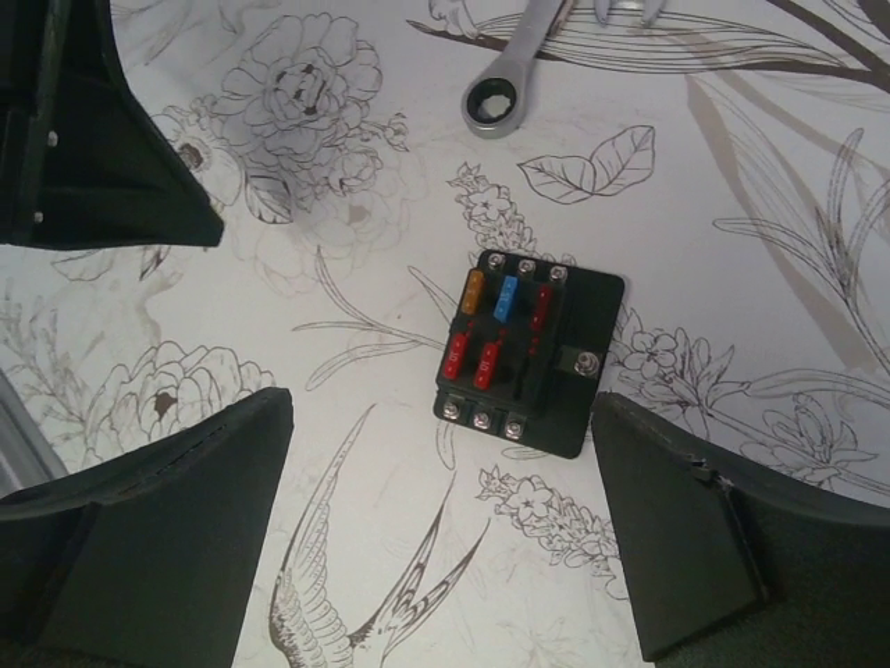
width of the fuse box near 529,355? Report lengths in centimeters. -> About 7.0cm.
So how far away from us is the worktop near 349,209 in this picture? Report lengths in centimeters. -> About 30.1cm.
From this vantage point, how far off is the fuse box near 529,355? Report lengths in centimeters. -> About 23.7cm.
